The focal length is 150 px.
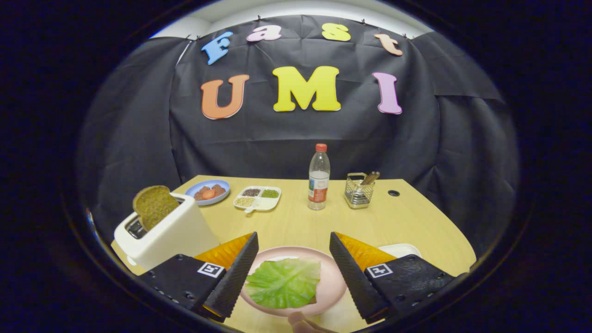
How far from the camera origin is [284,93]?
0.703 metres

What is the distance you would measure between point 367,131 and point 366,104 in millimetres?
178

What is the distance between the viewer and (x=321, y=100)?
2.327ft

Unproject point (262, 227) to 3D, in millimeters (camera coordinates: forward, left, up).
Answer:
(387, 110, -191)

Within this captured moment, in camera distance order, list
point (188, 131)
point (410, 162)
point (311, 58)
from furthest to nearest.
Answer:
point (410, 162)
point (188, 131)
point (311, 58)

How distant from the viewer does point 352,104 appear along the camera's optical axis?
2.301 feet

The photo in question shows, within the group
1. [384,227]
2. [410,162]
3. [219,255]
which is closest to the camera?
[219,255]

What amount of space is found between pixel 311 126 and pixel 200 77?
0.843 metres

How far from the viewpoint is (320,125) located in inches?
29.77

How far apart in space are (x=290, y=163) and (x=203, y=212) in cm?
53.5

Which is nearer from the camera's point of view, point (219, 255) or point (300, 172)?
point (219, 255)

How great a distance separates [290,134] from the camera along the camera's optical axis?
2.546 feet

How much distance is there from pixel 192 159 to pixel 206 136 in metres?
0.210

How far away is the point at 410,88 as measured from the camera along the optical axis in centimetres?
59.6

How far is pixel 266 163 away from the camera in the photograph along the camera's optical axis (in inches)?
32.38

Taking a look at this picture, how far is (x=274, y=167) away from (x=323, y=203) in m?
0.445

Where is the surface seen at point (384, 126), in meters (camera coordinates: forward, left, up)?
(0.725, -0.484, 0.282)

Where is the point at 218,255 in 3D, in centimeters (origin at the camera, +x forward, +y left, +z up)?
(8.2, 6.3, -7.6)

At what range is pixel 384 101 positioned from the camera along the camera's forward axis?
666 millimetres

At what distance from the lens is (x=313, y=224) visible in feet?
1.327

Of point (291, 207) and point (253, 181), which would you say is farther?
point (253, 181)

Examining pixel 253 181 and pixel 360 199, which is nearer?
pixel 360 199

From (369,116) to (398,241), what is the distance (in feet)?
2.335
